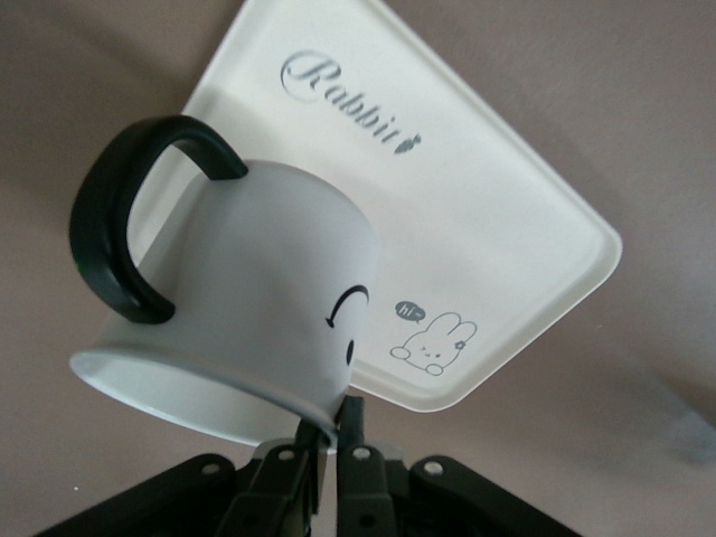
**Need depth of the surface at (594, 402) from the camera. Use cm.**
43.9 centimetres

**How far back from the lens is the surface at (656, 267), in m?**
0.346 metres

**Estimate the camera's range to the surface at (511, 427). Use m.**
0.444 metres

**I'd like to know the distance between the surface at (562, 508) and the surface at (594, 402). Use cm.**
22.4 centimetres

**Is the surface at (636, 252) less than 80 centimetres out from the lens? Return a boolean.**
true

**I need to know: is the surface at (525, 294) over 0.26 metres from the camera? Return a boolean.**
true

